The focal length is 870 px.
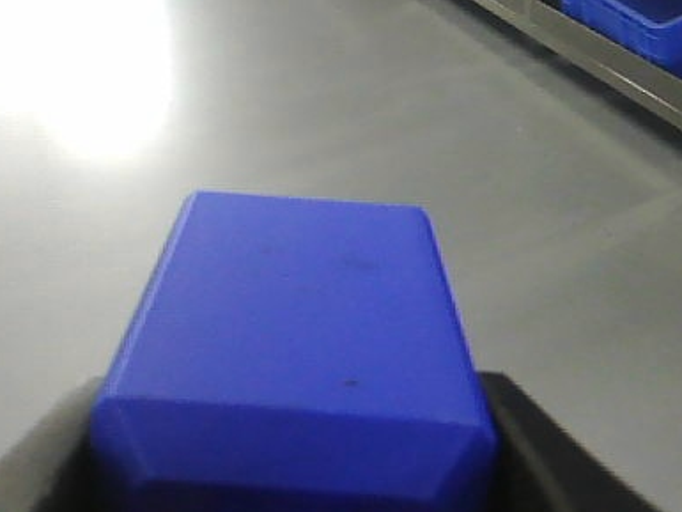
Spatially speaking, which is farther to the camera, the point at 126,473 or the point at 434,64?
the point at 434,64

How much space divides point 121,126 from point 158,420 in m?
2.26

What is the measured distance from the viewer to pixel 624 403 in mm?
1387

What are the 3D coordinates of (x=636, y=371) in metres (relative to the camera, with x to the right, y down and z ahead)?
(0.469, 0.182, 1.432)

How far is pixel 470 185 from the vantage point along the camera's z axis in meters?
1.88

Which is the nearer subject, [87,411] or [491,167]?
[87,411]

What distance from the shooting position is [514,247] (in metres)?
1.71

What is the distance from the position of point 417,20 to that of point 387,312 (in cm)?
252.1

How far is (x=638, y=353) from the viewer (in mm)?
1462

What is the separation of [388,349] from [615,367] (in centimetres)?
141.4

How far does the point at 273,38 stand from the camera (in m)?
2.56

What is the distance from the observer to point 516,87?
2.16m

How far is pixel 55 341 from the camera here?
1621 millimetres

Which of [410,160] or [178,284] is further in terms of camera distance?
[410,160]

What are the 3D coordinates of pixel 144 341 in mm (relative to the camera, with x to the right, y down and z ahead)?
(-24, 10, 106)

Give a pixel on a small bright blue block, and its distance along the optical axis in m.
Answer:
(291,362), 0.104 m

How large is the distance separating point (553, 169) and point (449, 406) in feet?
6.07

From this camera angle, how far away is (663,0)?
2.01 m
